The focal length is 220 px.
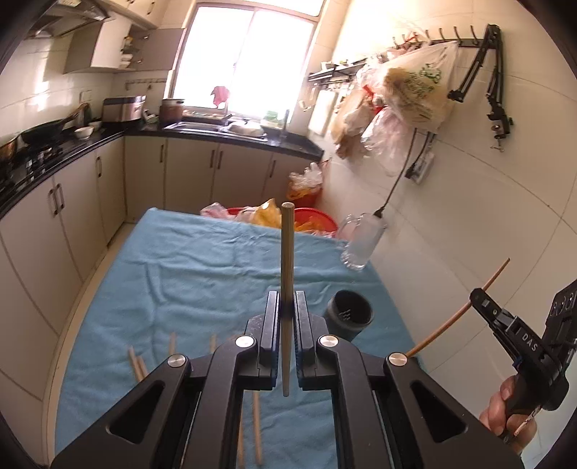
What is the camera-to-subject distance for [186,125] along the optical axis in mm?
1435

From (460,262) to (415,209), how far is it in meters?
0.248

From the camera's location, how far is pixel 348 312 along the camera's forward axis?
38.6 cm

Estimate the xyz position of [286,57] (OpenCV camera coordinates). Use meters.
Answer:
(0.001, -1.621, 1.477)

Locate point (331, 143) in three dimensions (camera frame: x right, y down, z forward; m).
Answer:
(0.295, -0.639, 1.343)

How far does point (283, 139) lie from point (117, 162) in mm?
1288

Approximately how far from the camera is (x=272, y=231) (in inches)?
26.09

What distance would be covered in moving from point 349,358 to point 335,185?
1.247 metres

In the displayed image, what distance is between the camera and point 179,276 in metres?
0.423

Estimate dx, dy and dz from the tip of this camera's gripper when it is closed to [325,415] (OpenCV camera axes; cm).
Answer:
(6.2, 24.4, 14.0)

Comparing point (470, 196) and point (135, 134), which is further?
point (135, 134)

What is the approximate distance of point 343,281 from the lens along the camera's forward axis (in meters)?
0.564

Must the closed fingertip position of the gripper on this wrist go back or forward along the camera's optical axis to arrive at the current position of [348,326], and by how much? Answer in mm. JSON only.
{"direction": "forward", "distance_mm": 200}

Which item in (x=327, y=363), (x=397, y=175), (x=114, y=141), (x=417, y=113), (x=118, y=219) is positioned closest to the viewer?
(x=327, y=363)

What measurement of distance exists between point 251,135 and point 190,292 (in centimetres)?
137.0

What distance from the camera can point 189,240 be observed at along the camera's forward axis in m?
0.523

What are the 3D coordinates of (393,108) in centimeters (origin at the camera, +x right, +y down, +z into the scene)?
(33.6, -41.7, 55.1)

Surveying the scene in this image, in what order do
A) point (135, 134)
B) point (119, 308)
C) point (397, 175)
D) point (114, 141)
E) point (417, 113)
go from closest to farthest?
point (119, 308)
point (417, 113)
point (397, 175)
point (114, 141)
point (135, 134)

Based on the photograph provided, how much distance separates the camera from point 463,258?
1.470 ft

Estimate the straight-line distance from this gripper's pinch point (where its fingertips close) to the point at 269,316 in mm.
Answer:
37

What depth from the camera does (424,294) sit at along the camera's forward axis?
0.560 metres

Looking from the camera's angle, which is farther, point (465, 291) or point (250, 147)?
point (250, 147)

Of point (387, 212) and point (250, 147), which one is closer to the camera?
point (387, 212)

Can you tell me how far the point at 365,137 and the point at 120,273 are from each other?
2.769 feet

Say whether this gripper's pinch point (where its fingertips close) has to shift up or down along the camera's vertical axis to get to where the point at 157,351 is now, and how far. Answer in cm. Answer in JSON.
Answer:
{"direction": "down", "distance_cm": 14.4}

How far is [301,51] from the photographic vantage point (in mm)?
1448

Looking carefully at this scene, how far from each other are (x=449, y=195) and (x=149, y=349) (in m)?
0.793
